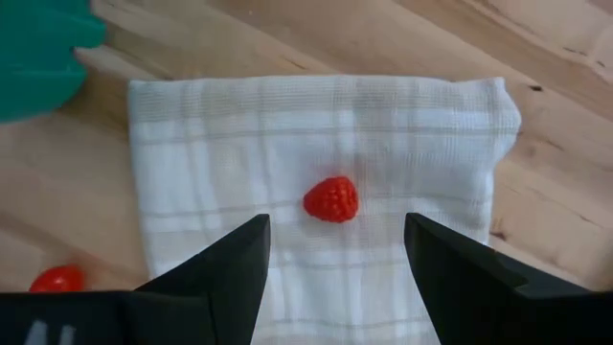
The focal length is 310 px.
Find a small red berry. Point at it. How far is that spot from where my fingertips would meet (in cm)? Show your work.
Where the fingertips would meet: at (342, 226), depth ≈ 10.9 cm
Small red berry: at (331, 199), depth ≈ 15.5 cm
Forward = object depth - fingertip depth = 15.5 - 10.9 = 4.6 cm
Right of the fingertips ≈ -0.1 cm
Down from the fingertips ≈ -0.5 cm
Straight-line distance = √(forward² + right² + down²) = √(4.6² + (-0.1)² + (-0.5)²) = 4.6 cm
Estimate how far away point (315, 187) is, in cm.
16.1
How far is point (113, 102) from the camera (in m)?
0.176
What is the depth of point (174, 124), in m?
0.153
